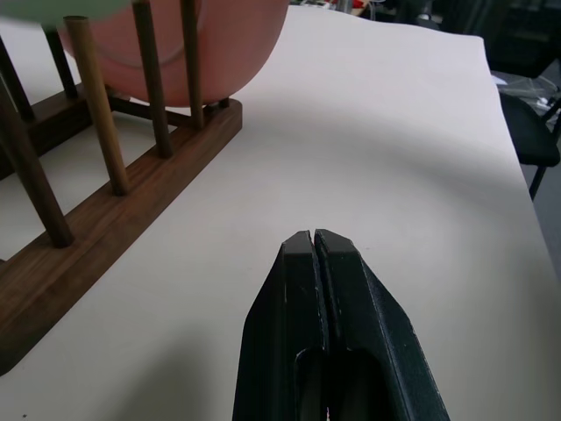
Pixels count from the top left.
Query: Which one is farther, camera-wise: the spot at 111,209 or the spot at 248,38?
1) the spot at 248,38 2) the spot at 111,209
Result: 1) the spot at 248,38
Query: Estimate the distance between the camera and the spot at 204,120.
1) 23.6 cm 2) 47.0 cm
Result: 1) 23.6 cm
Query: I want to know how far the spot at 375,203 is from the camera.
1) 21.3 cm 2) 35.5 cm
Result: 1) 21.3 cm
Query: Tell me the distance from the viewpoint to the spot at 178,53.
1) 10.3 cm 2) 20.6 cm
Result: 2) 20.6 cm
Query: What is the depth value of the spot at 156,203?
1) 32.1 cm 2) 18.7 cm
Result: 2) 18.7 cm
